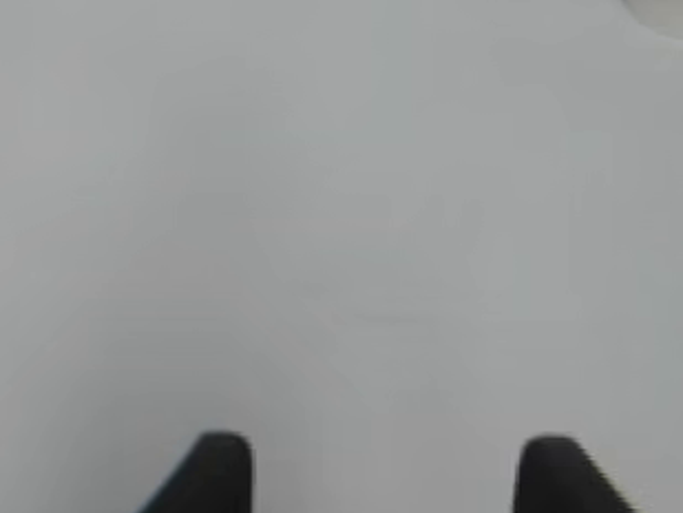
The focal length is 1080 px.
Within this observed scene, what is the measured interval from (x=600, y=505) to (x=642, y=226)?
35.0 cm

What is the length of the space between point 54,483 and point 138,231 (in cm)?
10.6

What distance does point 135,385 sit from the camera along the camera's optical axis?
1.274ft

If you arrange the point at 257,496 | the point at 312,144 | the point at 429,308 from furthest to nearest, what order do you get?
the point at 312,144, the point at 429,308, the point at 257,496

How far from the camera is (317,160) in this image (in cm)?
45.4

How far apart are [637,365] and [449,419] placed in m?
0.073

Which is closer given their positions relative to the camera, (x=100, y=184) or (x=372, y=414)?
(x=372, y=414)

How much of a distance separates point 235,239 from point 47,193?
0.260 feet

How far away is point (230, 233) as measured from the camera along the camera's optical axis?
0.430 m

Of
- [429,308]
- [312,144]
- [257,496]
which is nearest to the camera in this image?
[257,496]

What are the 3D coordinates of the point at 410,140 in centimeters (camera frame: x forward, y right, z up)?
(46.2, 2.9, 5.0)

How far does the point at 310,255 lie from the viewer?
425 mm

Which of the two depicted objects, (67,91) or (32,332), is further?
(67,91)

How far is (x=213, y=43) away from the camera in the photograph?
0.496m

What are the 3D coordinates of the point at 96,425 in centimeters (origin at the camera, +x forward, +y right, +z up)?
(37.9, -8.4, -5.8)

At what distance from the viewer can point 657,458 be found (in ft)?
1.231

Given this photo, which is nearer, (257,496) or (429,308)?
(257,496)

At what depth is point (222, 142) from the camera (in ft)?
1.506

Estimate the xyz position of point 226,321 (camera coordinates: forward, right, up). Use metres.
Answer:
(0.405, -0.042, -0.024)

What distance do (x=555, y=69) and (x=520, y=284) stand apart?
4.87 inches

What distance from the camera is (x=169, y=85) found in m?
0.479

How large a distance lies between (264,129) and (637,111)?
6.49 inches

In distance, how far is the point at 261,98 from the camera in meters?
0.474
